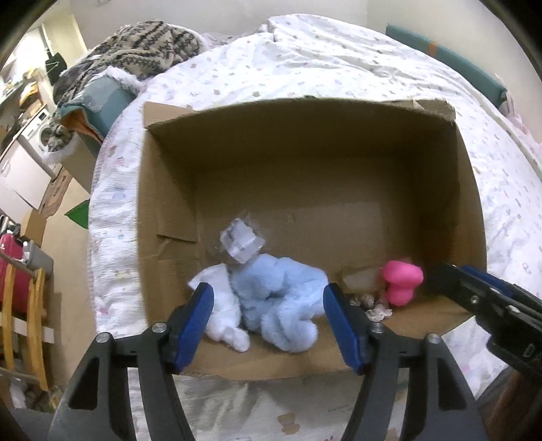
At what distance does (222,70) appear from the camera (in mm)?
525

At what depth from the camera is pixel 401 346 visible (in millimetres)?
62

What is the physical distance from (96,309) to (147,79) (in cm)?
62.9

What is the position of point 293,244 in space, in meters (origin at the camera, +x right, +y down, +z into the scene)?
(0.026, 0.014, 0.215)

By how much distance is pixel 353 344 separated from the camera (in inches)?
2.70

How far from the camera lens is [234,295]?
17.4 centimetres

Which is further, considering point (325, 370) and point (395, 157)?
point (395, 157)

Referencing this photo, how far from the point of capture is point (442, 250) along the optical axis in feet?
0.574

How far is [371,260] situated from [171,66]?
2.731 ft

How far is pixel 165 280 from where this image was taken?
0.477 ft

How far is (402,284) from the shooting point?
16.6 cm

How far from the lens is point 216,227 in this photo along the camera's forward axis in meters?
0.222

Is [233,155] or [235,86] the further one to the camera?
[235,86]

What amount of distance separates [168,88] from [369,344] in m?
0.643

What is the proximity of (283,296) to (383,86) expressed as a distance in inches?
26.47

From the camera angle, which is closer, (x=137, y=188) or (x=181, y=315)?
(x=181, y=315)

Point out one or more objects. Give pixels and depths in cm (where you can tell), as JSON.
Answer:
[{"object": "crumpled clear wrapper", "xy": [242, 243]}, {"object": "open cardboard box", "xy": [305, 163], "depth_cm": 22.3}, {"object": "pale blue plush toy", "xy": [281, 299]}, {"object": "white cloth", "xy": [224, 315], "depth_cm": 16.1}]

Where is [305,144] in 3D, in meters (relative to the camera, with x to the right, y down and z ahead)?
(0.036, -0.083, 0.187)
